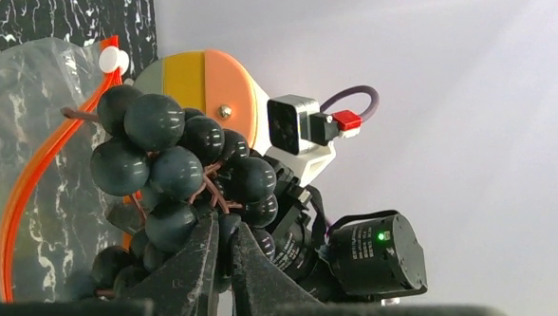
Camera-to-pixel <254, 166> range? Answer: approx. 15.5 cm
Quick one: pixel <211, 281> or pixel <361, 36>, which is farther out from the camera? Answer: pixel <361, 36>
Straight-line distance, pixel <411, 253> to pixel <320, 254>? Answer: approx. 6.8 cm
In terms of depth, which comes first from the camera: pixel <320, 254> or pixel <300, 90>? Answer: pixel <320, 254>
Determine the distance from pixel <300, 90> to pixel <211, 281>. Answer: approx. 79.2 cm
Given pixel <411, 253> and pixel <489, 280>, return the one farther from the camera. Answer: pixel <489, 280>
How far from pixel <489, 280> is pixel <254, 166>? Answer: approx. 78.4 cm
